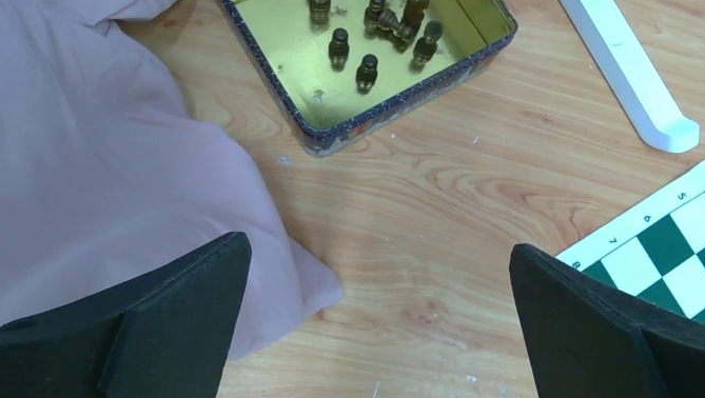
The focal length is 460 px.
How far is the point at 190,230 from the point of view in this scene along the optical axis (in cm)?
21.3

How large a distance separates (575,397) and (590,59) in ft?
1.151

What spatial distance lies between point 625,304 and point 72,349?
9.8cm

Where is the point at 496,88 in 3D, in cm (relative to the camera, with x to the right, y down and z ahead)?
(11.6, -8.8, 35.6)

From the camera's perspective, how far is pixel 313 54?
0.350 metres

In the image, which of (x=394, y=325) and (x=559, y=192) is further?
(x=559, y=192)

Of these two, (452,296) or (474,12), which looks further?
(474,12)

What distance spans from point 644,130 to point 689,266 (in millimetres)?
113

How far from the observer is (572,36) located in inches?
14.60

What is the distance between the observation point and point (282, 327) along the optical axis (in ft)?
0.762

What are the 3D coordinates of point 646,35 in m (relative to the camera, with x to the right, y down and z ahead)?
(0.257, -0.143, 0.377)

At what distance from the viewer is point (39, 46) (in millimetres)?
236

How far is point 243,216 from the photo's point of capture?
0.821 ft

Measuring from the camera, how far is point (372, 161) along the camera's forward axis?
33.8 cm

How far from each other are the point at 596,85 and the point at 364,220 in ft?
0.743

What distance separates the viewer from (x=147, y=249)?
0.658ft
